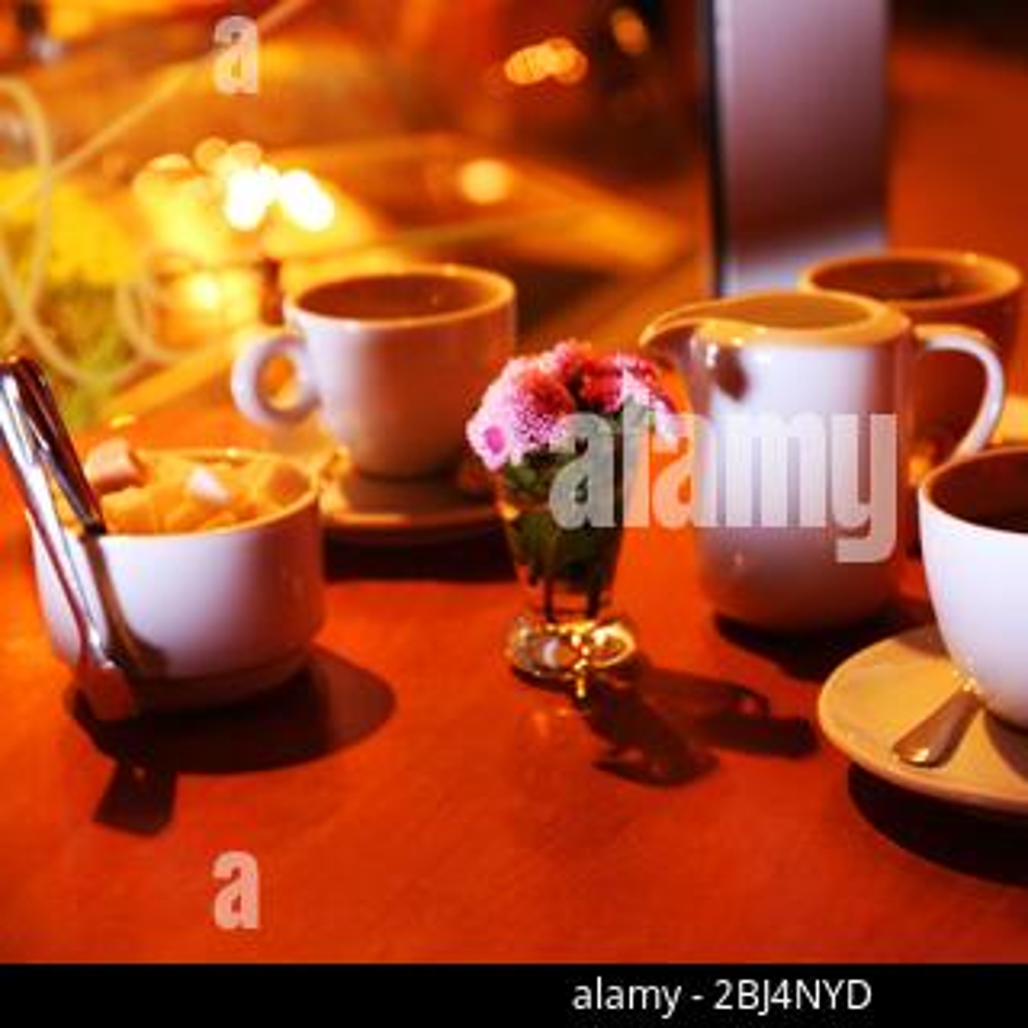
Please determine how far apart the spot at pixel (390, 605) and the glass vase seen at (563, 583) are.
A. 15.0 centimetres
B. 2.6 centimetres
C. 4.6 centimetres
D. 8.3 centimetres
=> D
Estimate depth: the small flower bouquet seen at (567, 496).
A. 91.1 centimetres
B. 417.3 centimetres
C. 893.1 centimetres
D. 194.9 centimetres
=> A
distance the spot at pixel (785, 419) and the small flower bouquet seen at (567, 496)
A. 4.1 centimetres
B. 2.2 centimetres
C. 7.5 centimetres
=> C
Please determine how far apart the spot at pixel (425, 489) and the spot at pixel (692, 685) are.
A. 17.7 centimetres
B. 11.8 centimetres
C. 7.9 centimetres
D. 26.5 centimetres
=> A
